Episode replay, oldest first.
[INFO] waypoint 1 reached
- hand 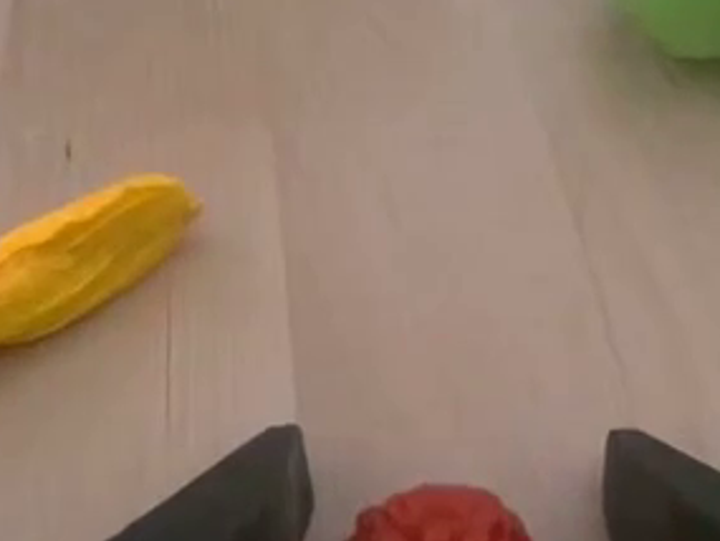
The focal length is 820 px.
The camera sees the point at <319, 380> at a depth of 11.6 cm.
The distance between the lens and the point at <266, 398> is 11.5 cm.
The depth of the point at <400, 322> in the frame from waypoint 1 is 12.2 cm.
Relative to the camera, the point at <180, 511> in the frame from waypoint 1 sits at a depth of 7.6 cm.
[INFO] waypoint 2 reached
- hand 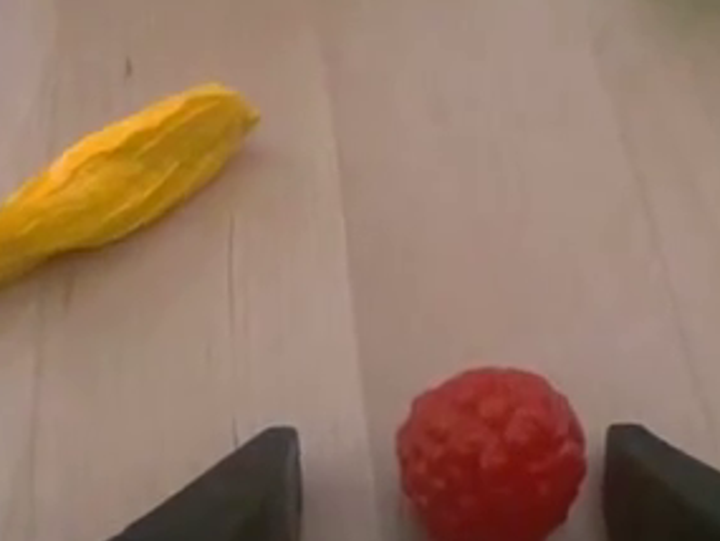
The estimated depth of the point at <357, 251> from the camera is 12.3 cm.
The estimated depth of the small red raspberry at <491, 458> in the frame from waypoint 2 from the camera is 9.6 cm.
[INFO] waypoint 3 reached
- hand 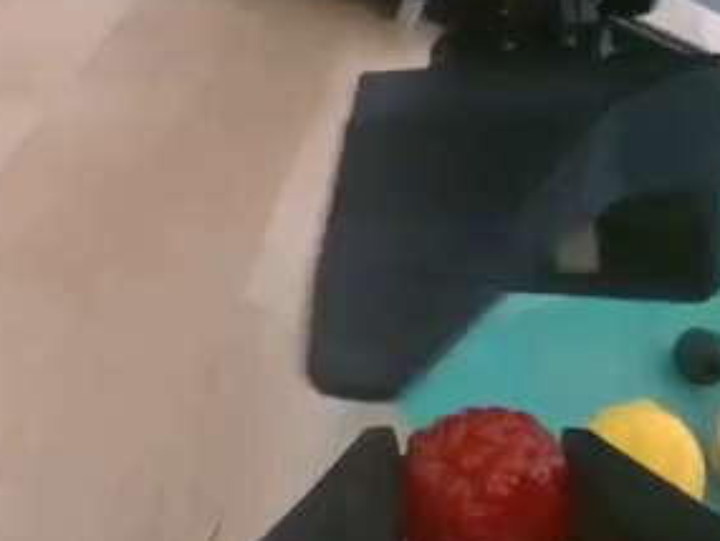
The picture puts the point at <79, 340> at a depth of 26.4 cm.
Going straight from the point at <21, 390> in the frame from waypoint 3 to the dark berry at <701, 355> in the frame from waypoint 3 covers 25.6 cm.
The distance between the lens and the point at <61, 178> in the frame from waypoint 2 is 11.6 cm.
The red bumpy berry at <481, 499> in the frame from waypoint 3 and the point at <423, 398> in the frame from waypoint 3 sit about 19.4 cm from each other.
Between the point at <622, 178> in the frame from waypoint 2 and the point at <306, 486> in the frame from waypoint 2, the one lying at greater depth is the point at <622, 178> in the frame from waypoint 2.
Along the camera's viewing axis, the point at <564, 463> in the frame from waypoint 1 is 10.9 cm out.
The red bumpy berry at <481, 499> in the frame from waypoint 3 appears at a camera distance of 9.2 cm.
